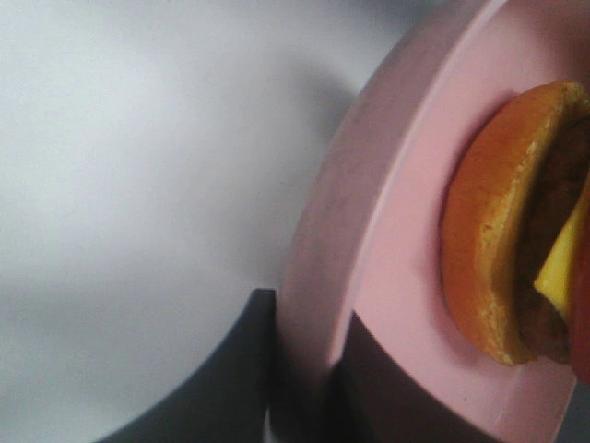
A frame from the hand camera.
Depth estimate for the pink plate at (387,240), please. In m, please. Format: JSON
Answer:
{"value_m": 0.140}
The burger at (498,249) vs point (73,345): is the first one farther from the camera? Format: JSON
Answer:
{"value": false}
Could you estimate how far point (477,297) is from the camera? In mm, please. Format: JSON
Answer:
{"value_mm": 146}
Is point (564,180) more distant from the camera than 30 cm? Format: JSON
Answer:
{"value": false}
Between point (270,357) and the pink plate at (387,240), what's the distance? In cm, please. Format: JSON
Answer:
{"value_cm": 6.0}
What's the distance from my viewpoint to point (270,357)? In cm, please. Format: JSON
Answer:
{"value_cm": 9.5}
